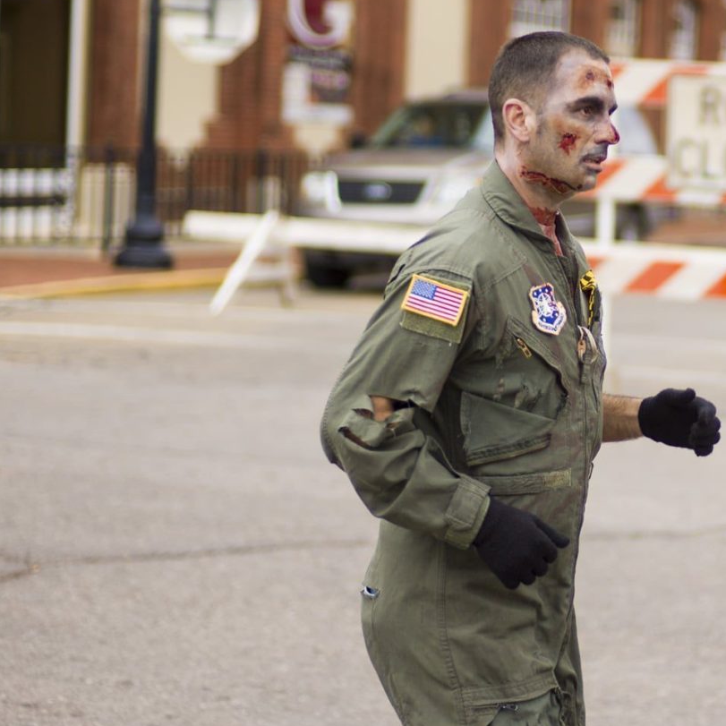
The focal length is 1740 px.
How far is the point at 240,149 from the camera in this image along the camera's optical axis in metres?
24.8

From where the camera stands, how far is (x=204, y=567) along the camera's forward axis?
21.3 feet

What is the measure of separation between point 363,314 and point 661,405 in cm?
1177

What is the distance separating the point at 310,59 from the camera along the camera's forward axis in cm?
2646

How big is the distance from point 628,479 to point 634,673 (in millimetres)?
3033

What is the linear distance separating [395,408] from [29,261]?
1557 centimetres

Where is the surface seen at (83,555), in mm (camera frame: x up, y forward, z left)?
(-725, 6558, 1052)

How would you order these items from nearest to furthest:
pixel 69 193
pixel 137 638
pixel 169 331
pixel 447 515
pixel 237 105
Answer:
pixel 447 515
pixel 137 638
pixel 169 331
pixel 69 193
pixel 237 105

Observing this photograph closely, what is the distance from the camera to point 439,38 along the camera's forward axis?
1159 inches

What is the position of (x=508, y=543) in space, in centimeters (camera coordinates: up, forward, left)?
(-28, 271, -23)

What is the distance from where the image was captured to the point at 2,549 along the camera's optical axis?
21.7 ft

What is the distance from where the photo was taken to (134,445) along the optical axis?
8746 mm

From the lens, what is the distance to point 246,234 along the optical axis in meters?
14.9

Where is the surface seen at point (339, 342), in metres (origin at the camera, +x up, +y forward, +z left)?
(0.15, 12.93, 0.17)

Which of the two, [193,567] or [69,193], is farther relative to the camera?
[69,193]

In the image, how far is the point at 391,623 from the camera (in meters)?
2.96

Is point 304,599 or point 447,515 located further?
point 304,599

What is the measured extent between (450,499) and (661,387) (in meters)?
8.35

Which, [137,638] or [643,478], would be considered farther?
[643,478]

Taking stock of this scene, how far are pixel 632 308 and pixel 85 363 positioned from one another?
654 cm

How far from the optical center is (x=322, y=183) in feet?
56.9

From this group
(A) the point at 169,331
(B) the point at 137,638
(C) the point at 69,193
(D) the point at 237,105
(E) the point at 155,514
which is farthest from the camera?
(D) the point at 237,105

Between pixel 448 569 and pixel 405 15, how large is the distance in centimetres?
2585
